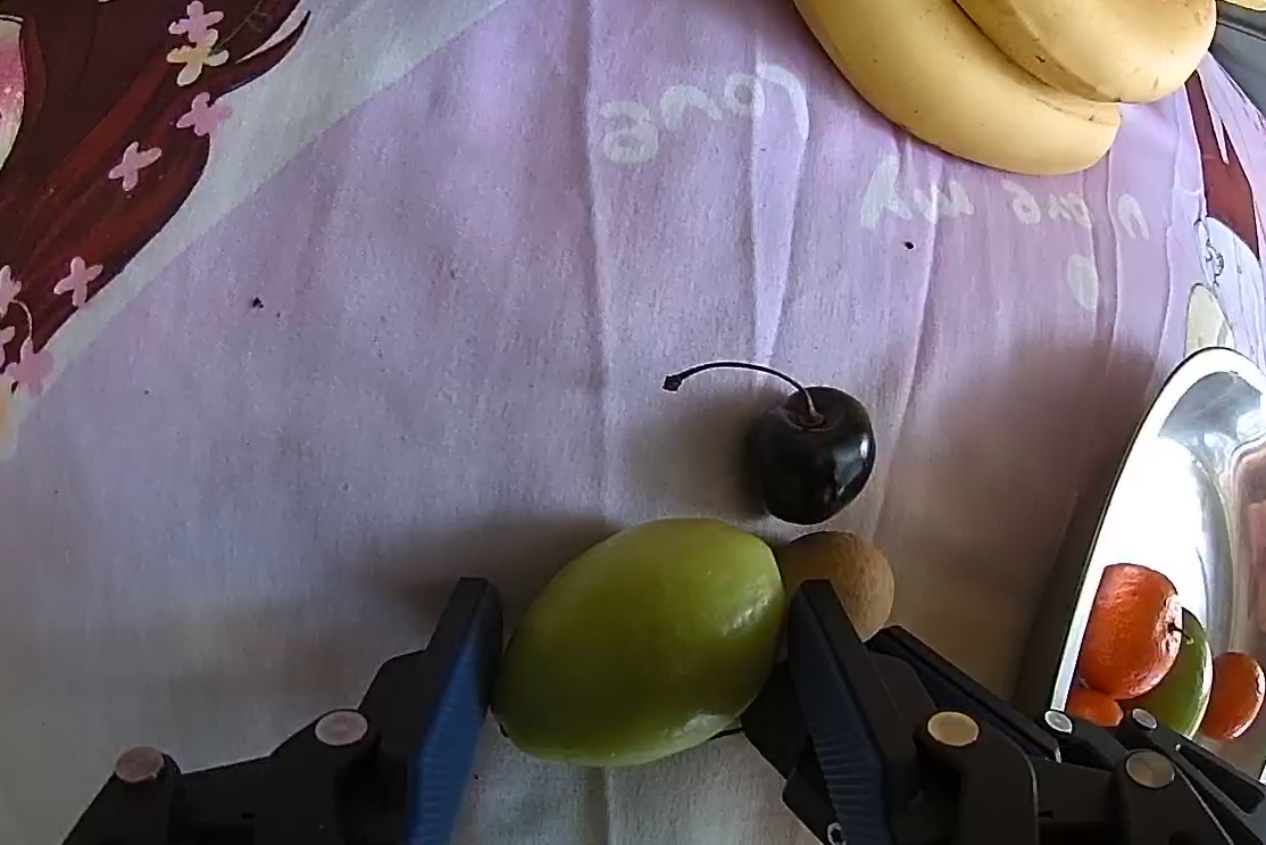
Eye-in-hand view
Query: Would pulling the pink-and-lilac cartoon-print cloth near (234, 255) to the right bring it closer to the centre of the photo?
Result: yes
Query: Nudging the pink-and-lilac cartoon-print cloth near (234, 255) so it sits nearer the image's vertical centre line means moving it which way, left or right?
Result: right
